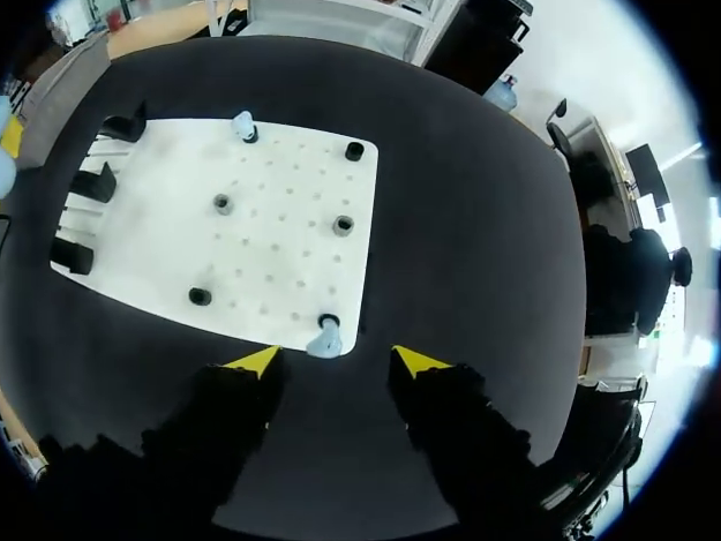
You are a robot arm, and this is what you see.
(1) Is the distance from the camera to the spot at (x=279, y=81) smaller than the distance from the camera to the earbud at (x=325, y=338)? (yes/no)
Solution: No.
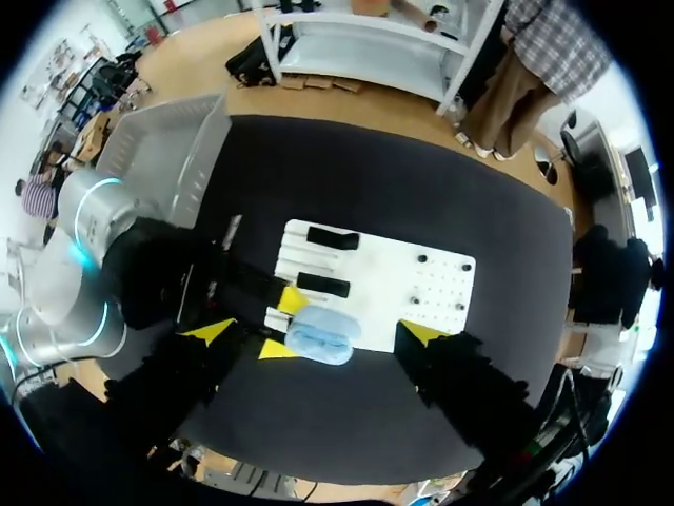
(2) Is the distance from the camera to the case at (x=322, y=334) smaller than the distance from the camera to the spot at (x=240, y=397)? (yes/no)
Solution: Yes.
